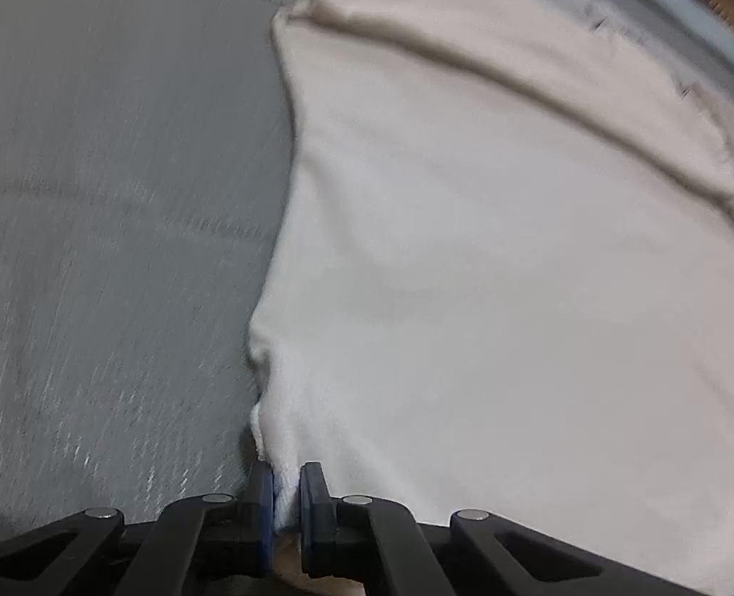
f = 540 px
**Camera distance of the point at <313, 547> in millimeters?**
98

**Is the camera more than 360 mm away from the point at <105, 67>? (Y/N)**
N

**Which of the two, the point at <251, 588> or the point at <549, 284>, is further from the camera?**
point at <549, 284>

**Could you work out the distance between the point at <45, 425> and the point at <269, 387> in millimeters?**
86

